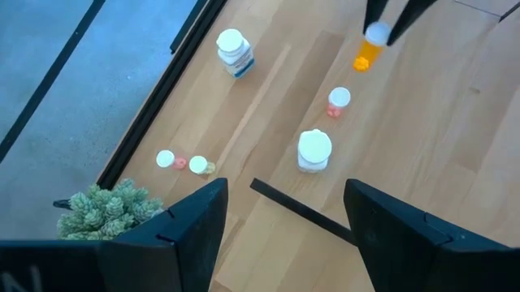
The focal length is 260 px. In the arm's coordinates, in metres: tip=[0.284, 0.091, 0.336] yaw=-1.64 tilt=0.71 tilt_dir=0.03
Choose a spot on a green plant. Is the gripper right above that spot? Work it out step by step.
Green plant: pixel (106, 206)
Going straight down, the gripper lands at: (288, 233)
Error right in the picture ~ -0.232 m
Error up in the picture ~ 0.029 m
Picture right, in the arm's axes = (cos(yaw), sin(yaw)) = (cos(-1.64), sin(-1.64)) = (-0.069, -0.998)
Picture up, in the arm's axes = (-sin(yaw), cos(yaw)) = (0.998, -0.069)
Move = error right * picture right + error up * picture up = -0.232 * (-0.069, -0.998) + 0.029 * (0.998, -0.069) = (0.045, 0.230) m
Goal = tip + move = (0.284, 0.091) + (0.045, 0.230) = (0.329, 0.321) m
Distance to move = sqrt(0.045**2 + 0.230**2) = 0.234 m
Lined up (within 0.02 m)? 0.234 >= 0.02, so no
